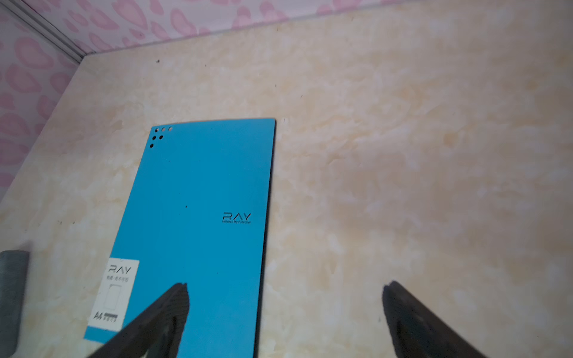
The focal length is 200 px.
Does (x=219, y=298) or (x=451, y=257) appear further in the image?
(x=219, y=298)

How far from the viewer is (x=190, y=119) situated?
382 mm

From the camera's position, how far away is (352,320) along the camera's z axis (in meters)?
0.215

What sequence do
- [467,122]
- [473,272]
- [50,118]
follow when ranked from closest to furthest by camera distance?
[473,272] < [467,122] < [50,118]

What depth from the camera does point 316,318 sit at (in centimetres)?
22.4

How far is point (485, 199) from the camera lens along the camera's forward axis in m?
0.219

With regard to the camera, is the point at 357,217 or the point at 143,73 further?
the point at 143,73

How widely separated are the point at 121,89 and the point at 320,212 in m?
0.539

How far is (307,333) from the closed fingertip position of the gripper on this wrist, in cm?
17.0

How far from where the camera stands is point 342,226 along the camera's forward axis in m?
0.248

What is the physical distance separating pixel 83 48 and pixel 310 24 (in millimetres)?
697

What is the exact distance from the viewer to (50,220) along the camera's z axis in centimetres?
38.8

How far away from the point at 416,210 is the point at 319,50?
0.289m

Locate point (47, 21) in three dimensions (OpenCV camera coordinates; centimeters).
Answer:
(-63.7, -39.6, 53.8)

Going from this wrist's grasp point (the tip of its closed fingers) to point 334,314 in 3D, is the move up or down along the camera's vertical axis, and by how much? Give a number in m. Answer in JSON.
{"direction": "down", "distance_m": 0.089}

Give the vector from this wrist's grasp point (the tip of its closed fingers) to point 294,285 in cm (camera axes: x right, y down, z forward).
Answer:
(1.3, 7.0, 14.7)

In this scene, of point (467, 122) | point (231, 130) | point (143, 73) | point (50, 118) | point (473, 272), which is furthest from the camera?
point (50, 118)

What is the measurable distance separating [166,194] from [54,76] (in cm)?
62.3

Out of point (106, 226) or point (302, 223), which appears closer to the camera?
point (302, 223)

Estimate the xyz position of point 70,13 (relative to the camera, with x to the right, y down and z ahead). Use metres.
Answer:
(-0.539, -0.392, 0.506)

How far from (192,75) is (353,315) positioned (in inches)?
18.87

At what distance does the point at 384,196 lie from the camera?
24.6 centimetres

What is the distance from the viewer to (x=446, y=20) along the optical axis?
0.305 metres

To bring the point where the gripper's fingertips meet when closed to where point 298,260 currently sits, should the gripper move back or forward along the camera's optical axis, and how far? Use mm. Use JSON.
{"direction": "forward", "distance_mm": 155}

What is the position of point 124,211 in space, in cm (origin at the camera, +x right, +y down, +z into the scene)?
(-28.1, 5.3, 35.0)

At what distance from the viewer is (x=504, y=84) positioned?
0.829 ft

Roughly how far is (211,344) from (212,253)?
97 mm
